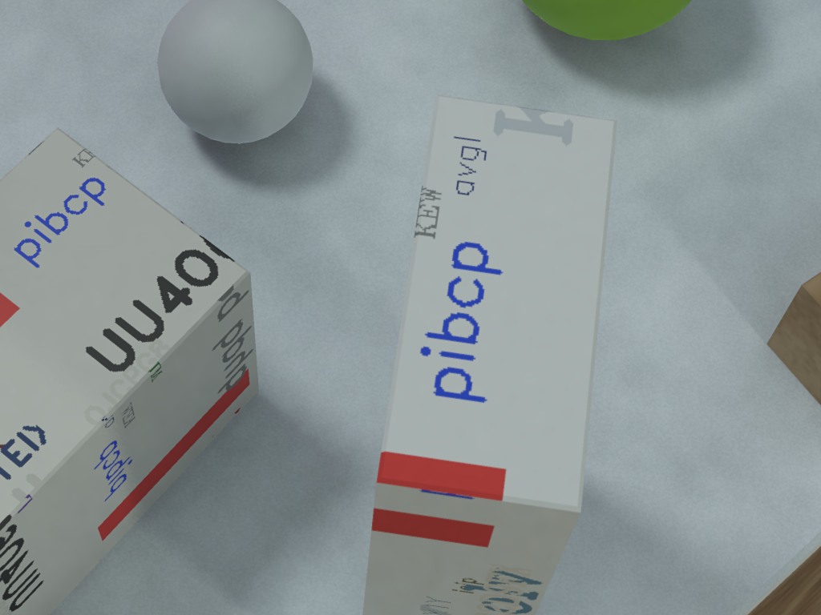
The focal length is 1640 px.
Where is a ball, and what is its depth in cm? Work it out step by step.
Pixel: (235, 67)
Edge pixels: (159, 71), (312, 71)
Size in pixels = 312 − 159 = 153 px
True size ≈ 4.6 cm
Depth = focal length × true size / size in pixels = 1640 × 4.6 / 153 = 49.3 cm
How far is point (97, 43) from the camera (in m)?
0.536
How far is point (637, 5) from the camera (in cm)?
50.6
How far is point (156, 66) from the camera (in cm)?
53.3
